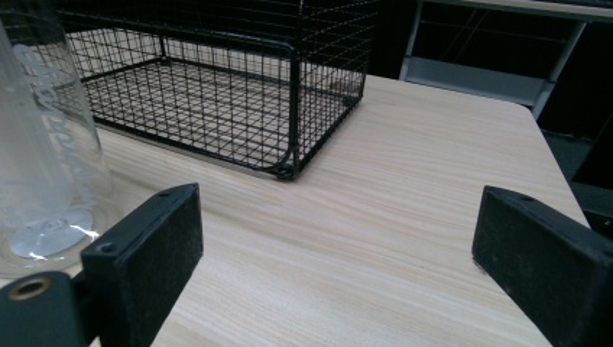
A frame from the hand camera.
What's the spatial distance between the basket at (x=217, y=80) and the jar at (x=44, y=145)? approximately 323 mm
Does the basket at (x=217, y=80) fall at a range of less than 1000 mm from the camera? yes
What's the spatial distance between the spot at (x=352, y=194) and the spot at (x=485, y=68)? approximately 1905 mm
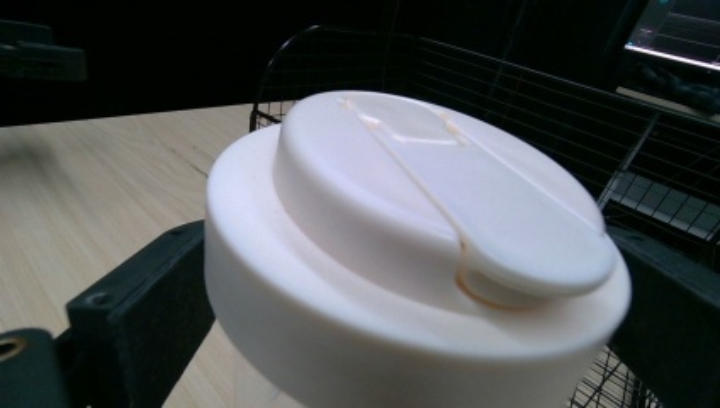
What's the spatial distance between the spot at (x=206, y=388) and the spot at (x=114, y=109)? approximately 1101 mm
Does the spot at (x=180, y=169) fall at a range of less than 220 mm from the camera? no
What's the spatial distance between the spot at (x=647, y=289) and the spot at (x=150, y=204)? approximately 351 mm
